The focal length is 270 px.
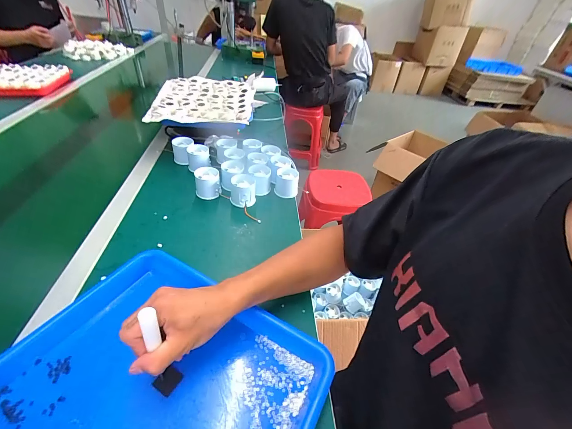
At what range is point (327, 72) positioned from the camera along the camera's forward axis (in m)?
1.65

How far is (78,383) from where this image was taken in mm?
305

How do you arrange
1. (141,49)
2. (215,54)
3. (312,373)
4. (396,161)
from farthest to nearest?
(215,54) → (141,49) → (396,161) → (312,373)

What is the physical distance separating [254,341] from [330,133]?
187.0cm

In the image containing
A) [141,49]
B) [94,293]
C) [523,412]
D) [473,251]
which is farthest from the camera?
[141,49]

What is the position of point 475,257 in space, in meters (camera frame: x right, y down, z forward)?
(0.145, 0.033, 0.203)

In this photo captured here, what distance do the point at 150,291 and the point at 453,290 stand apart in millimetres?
388

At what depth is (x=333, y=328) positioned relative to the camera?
0.71 metres

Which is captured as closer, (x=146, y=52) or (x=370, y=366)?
(x=370, y=366)

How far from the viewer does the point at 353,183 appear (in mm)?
1152

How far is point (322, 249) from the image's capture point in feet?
1.30

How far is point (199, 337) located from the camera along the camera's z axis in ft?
0.96

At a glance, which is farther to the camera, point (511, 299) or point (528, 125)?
point (528, 125)

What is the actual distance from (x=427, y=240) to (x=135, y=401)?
0.36 m

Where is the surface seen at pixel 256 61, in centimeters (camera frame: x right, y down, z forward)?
(-18.3, -96.2, 166.6)

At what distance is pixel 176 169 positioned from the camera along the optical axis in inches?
26.54

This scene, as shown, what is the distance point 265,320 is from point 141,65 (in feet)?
6.51

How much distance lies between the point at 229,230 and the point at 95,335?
25.7 cm

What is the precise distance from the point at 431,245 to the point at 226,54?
198.0 cm

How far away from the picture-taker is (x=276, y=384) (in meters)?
0.32

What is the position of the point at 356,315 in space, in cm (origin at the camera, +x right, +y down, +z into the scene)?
(23.9, 34.3, 90.4)

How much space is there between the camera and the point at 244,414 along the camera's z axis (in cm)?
29.8

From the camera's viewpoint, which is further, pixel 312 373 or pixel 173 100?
pixel 173 100
